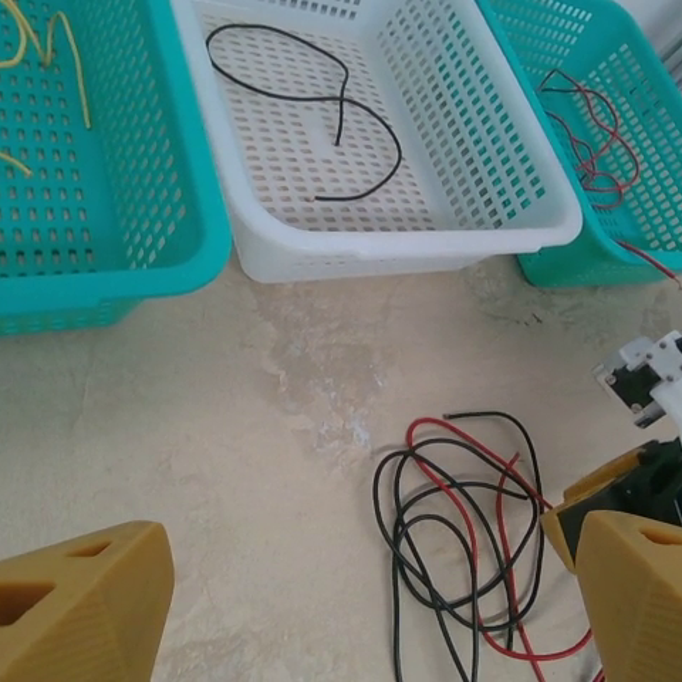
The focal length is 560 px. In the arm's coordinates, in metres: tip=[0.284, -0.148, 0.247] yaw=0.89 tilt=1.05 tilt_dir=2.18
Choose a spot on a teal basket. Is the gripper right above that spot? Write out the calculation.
Teal basket: pixel (117, 223)
Going straight down, the gripper lands at: (162, 618)
Error right in the image ≈ -0.070 m
Error up in the image ≈ 0.216 m
Image right, in the arm's axes = (cos(yaw), sin(yaw)) = (cos(0.89), sin(0.89)) = (0.629, 0.777)
Image up, in the arm's axes = (-sin(yaw), cos(yaw)) = (-0.777, 0.629)
Move = error right × image right + error up × image up = -0.070 × (0.629, 0.777) + 0.216 × (-0.777, 0.629) = (-0.212, 0.081) m
Target = tip + move = (0.284, -0.148) + (-0.212, 0.081) = (0.072, -0.067) m
Length of the move = √((-0.212)² + 0.081²) = 0.227 m
Lined up (within 0.02 m)? 0.227 ≥ 0.02, so no
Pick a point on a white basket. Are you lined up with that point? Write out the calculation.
White basket: pixel (479, 191)
Going straight down, the gripper lands at: (162, 618)
Error right in the image ≈ 0.186 m
Error up in the image ≈ 0.322 m
Image right, in the arm's axes = (cos(yaw), sin(yaw)) = (cos(0.89), sin(0.89)) = (0.629, 0.777)
Image up, in the arm's axes = (-sin(yaw), cos(yaw)) = (-0.777, 0.629)
Move = error right × image right + error up × image up = 0.186 × (0.629, 0.777) + 0.322 × (-0.777, 0.629) = (-0.133, 0.347) m
Target = tip + move = (0.284, -0.148) + (-0.133, 0.347) = (0.151, 0.199) m
Length of the move = √((-0.133)² + 0.347²) = 0.372 m
Lined up (within 0.02 m)? 0.372 ≥ 0.02, so no
